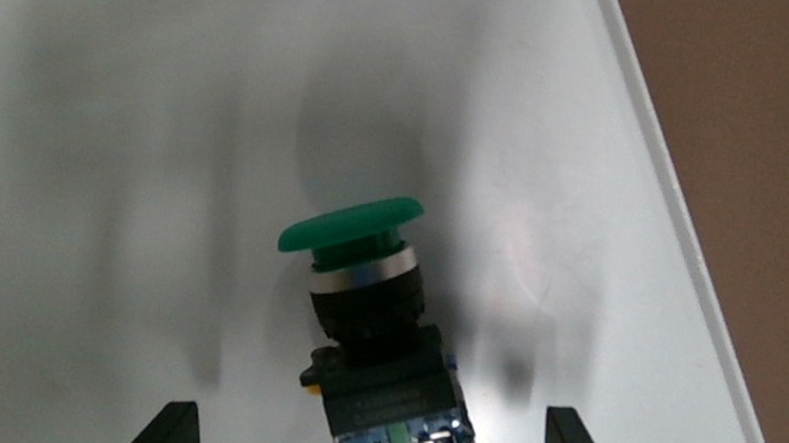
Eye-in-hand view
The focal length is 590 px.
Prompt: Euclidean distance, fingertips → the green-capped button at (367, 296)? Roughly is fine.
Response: about 4 cm

